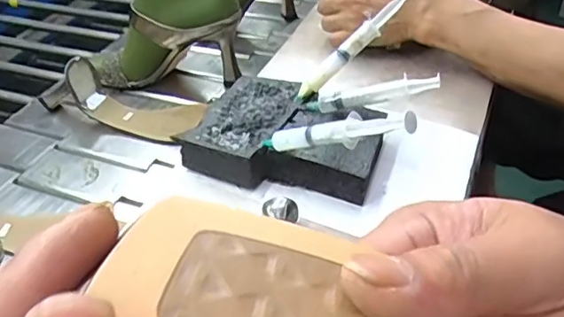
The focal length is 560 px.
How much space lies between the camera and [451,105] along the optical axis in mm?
576

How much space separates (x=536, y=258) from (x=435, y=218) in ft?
0.128

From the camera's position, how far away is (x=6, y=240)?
52.0 cm

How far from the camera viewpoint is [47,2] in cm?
102.2

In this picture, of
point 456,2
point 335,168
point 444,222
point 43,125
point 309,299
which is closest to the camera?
point 309,299

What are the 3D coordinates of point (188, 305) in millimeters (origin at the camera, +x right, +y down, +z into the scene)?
(-20, 32, 123)

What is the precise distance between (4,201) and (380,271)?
21.05 inches

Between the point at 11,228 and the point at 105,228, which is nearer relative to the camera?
the point at 105,228

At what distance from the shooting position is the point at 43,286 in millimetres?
112

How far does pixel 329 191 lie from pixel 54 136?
37.1cm

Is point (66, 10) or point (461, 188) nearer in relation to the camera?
point (461, 188)

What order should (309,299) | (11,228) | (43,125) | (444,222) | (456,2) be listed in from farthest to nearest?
(43,125)
(456,2)
(11,228)
(444,222)
(309,299)

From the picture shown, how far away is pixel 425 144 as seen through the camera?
56.1cm

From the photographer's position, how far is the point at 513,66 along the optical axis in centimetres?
55.7

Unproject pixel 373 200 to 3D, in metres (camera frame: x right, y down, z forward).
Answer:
(0.076, 0.035, 0.468)

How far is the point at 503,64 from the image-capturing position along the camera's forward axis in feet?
1.855

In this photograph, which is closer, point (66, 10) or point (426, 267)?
point (426, 267)

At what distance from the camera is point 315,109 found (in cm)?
51.7

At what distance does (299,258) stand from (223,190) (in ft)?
1.091

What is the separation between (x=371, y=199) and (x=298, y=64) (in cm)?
24.7

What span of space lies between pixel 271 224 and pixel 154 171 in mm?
455

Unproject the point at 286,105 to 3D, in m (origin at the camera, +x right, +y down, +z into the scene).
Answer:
(0.005, -0.049, 0.526)

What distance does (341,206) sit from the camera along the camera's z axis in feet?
1.545
